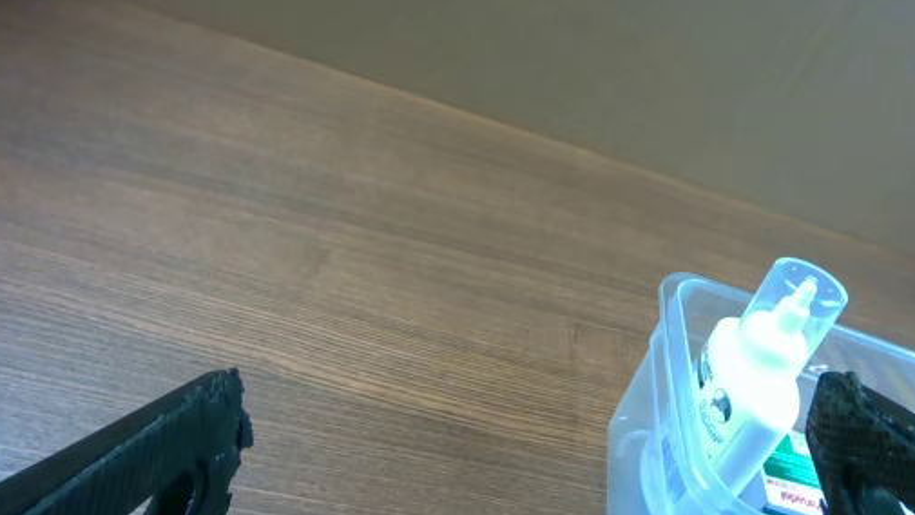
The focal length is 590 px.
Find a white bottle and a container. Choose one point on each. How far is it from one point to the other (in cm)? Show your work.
White bottle: at (760, 347), depth ≈ 22.7 cm
Container: at (664, 483), depth ≈ 20.9 cm
Gap across the image ≈ 6.0 cm
Depth gap = 22.7 - 20.9 = 1.8 cm
Straight-line distance = √(gap across the image² + depth gap²) = √(6.0² + 1.8²) = 6.3 cm
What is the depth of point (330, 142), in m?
0.476
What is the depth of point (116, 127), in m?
0.402
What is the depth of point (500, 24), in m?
0.556
